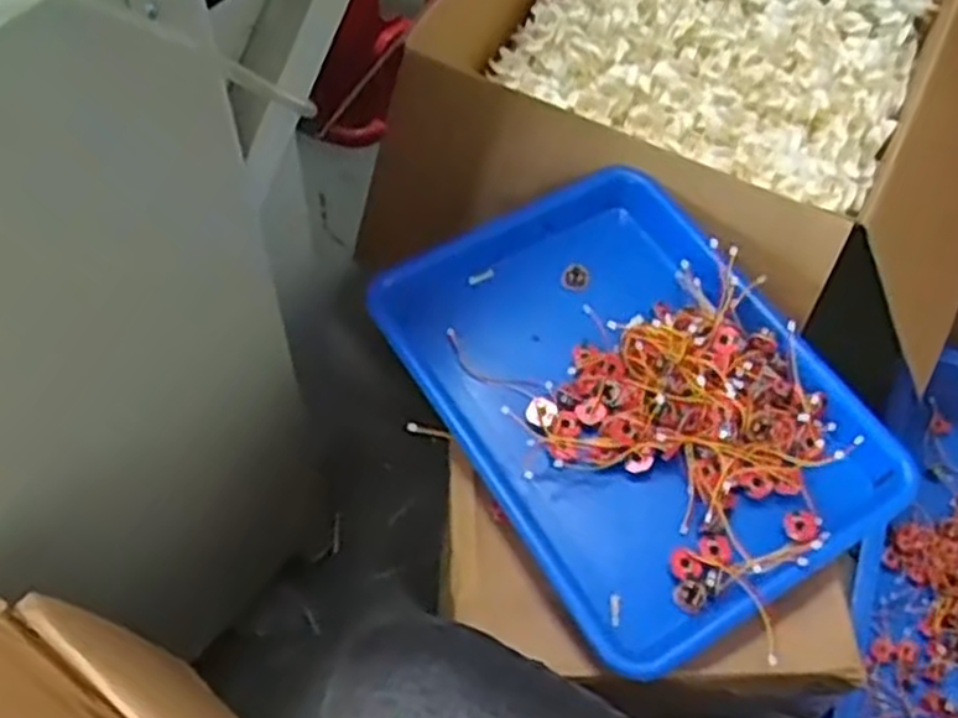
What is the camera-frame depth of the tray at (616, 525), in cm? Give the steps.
Edge pixels: (518, 208), (776, 599)
Actual size across the line of sight ≈ 32.4 cm
Size in pixels = √((776 - 518)² + (599 - 208)²) = 468 px
Focal length ≈ 970 px
Distance = focal length · actual size / size in pixels = 970 · 32.4 / 468 = 67.2 cm
